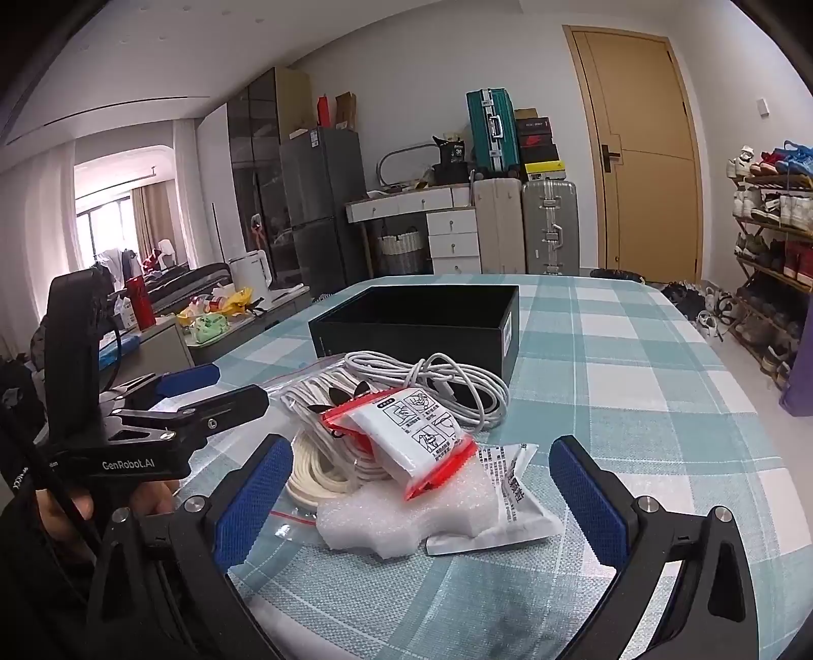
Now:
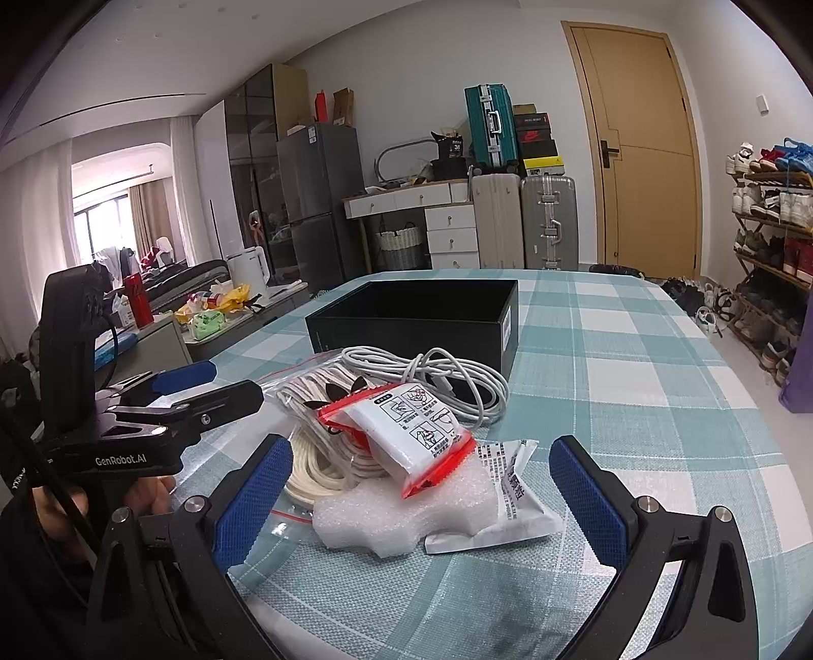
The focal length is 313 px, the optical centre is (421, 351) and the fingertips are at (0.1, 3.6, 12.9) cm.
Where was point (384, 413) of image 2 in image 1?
[387, 417]
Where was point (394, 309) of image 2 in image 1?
[396, 315]
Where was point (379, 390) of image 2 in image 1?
[382, 394]
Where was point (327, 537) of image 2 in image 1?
[331, 539]
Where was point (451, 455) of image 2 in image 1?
[452, 458]
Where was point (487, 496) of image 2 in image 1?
[487, 499]
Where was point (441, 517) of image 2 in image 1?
[442, 519]
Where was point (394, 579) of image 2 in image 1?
[396, 580]
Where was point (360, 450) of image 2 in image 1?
[363, 453]
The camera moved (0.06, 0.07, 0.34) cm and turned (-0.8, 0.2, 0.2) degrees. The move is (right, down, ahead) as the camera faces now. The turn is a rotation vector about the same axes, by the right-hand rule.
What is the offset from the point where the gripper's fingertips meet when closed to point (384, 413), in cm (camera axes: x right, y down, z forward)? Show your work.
Same point in image 1: (387, 417)
Lens distortion: small
With the camera's turn undone = (387, 417) rotated by (0.8, -0.2, -0.2) degrees = (386, 413)
Disparity in x = 386 - 384 = 2 px, too small to triangulate
Depth by eye: about 15.1 cm
Right of the camera = (x - centre x) * depth / focal length = (384 - 421) * 15.1 / 313 = -1.8 cm
Down from the camera = (y - centre y) * depth / focal length = (413 - 351) * 15.1 / 313 = 3.0 cm
Offset = (right, down, depth) - fingertips = (-1.8, 3.0, 15.1) - (0.1, 3.6, 12.9) = (-1.9, -0.6, 2.2) cm
Between the fingers? no
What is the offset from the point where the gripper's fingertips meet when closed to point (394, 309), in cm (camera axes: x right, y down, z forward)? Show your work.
Same point in image 1: (396, 315)
Lens distortion: small
With the camera's turn undone = (396, 315) rotated by (0.8, -0.2, -0.2) degrees = (395, 311)
Disparity in y = 311 - 309 = 2 px, too small to triangulate
Depth by eye: about 36.9 cm
Right of the camera = (x - centre x) * depth / focal length = (394 - 421) * 36.9 / 313 = -3.2 cm
Down from the camera = (y - centre y) * depth / focal length = (309 - 351) * 36.9 / 313 = -5.0 cm
Offset = (right, down, depth) - fingertips = (-3.2, -5.0, 36.9) - (0.1, 3.6, 12.9) = (-3.3, -8.6, 24.0) cm
Between the fingers? no
